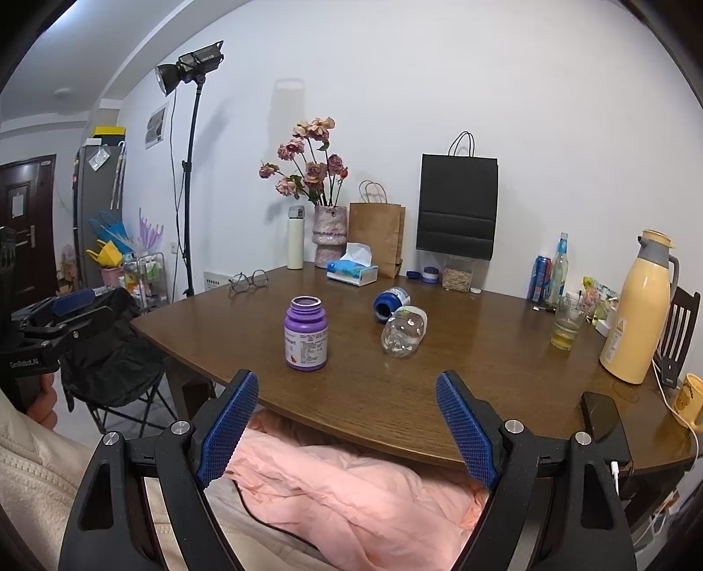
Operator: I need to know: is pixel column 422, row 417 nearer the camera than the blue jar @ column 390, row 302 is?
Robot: Yes.
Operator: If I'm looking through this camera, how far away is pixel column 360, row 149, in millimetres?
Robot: 937
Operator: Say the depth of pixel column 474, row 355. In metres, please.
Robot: 0.441
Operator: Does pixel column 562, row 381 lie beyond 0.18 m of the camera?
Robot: Yes.
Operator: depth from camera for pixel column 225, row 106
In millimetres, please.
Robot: 1132
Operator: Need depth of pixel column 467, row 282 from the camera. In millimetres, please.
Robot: 827
